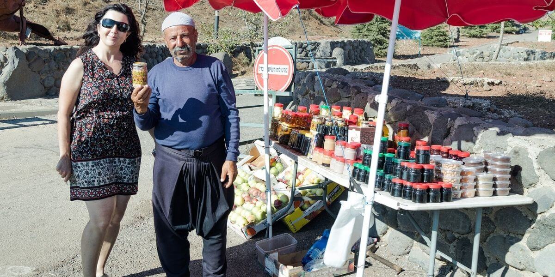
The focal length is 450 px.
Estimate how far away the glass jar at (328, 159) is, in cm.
353.7
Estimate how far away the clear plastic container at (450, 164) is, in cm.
293.6
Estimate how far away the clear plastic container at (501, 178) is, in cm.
297.3
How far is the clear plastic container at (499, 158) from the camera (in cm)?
300.6
